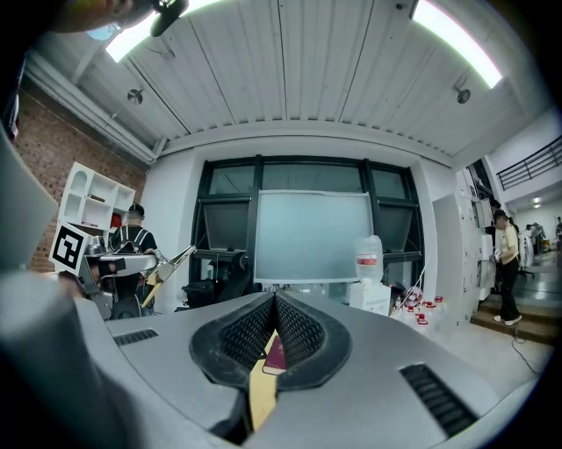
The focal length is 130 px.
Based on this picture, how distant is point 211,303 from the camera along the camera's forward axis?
1.403 metres

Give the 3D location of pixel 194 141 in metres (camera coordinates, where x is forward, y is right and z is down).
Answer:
(1.578, -1.258, -1.255)

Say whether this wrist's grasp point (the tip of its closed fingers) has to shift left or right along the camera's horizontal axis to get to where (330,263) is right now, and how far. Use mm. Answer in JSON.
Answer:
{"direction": "right", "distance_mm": 666}

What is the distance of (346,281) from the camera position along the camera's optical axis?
1566 mm

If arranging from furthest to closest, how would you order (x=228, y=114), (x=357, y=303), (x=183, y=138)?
(x=183, y=138) > (x=228, y=114) > (x=357, y=303)

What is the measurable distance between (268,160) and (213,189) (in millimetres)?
969

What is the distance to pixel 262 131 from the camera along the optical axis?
1.515 m

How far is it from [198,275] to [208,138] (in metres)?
2.001

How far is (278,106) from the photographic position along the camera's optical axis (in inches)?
50.69

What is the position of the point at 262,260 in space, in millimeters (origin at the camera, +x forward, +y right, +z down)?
(1677, -212, 440)

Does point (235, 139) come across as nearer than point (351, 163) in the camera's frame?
Yes

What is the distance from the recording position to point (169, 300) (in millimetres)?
1289

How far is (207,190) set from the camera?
192.6cm

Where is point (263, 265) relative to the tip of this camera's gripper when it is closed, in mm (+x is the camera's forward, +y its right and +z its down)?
(1561, -193, 455)

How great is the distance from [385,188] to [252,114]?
2.253 m

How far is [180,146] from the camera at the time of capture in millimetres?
1594

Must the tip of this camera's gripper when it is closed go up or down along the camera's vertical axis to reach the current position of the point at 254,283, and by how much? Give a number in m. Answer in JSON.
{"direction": "down", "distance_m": 0.681}

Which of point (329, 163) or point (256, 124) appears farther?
point (329, 163)

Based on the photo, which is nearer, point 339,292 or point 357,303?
point 357,303

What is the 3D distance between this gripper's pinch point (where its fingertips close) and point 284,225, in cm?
162.1

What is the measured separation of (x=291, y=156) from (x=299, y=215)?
2.959 feet

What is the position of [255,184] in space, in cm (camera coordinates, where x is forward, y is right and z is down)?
(174.5, -33.1, -56.4)

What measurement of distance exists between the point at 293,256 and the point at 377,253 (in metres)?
0.952

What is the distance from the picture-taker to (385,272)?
183.0 cm

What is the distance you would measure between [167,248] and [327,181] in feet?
7.902

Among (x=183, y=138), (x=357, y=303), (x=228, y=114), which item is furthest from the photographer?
(x=183, y=138)

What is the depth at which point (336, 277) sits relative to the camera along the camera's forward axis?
1583 millimetres
